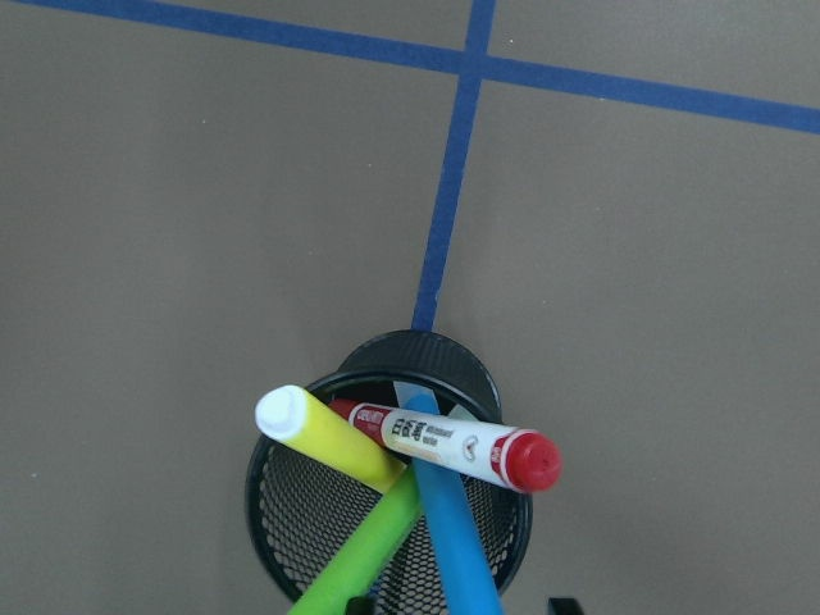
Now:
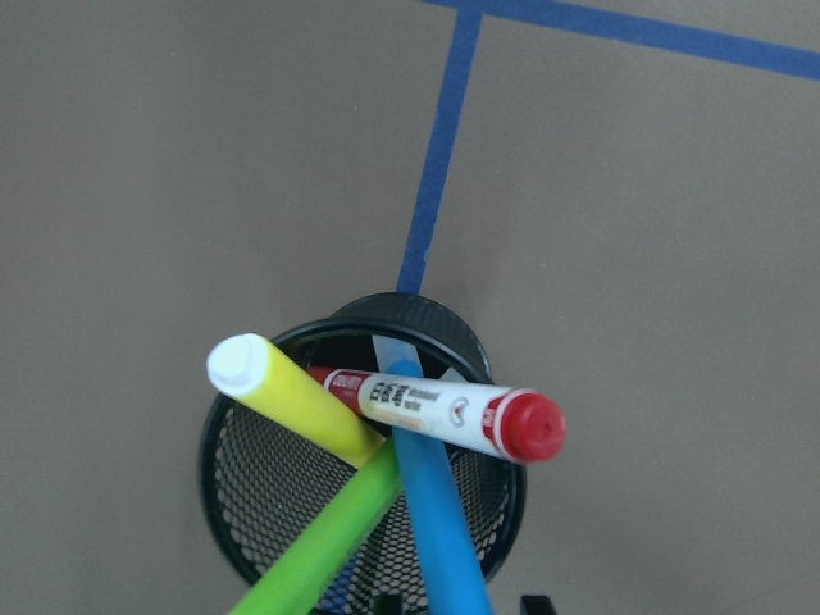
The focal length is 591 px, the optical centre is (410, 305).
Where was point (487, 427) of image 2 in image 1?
[494, 462]
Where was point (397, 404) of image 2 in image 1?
[417, 439]
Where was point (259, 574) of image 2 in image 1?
[300, 592]
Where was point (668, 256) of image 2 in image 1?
[658, 291]
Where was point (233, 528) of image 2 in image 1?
[276, 551]
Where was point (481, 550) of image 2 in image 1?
[494, 566]
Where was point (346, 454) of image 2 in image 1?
[373, 482]
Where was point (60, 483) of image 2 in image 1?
[110, 510]
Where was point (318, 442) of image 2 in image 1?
[348, 473]
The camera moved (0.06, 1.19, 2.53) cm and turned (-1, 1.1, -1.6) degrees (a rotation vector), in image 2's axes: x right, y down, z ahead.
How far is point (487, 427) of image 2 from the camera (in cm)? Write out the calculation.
Same point in image 1: (494, 462)
Lens distortion: small
Corrected for the turn = (494, 462) rotated by (1, -1.1, 1.6) degrees = (478, 453)
Disparity in y = 453 − 427 = 26 px
Pixels from centre = 453 − 305 = 148 px
Depth = (focal length × move down − pixels from centre × move ahead) ÷ disparity = (591 × 1.19 − 148 × 2.53) ÷ 26 = (703.29 − 374.44) ÷ 26 = 328.85 ÷ 26 = 12.6 cm
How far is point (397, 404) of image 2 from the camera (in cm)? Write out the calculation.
Same point in image 1: (417, 439)
Lens distortion: small
Corrected for the turn = (417, 439) rotated by (1, -1.1, 1.6) degrees = (402, 428)
Disparity in y = 428 − 404 = 24 px
Pixels from centre = 428 − 305 = 123 px
Depth = (focal length × move down − pixels from centre × move ahead) ÷ disparity = (591 × 1.19 − 123 × 2.53) ÷ 24 = (703.29 − 311.19) ÷ 24 = 392.1 ÷ 24 = 16.3 cm
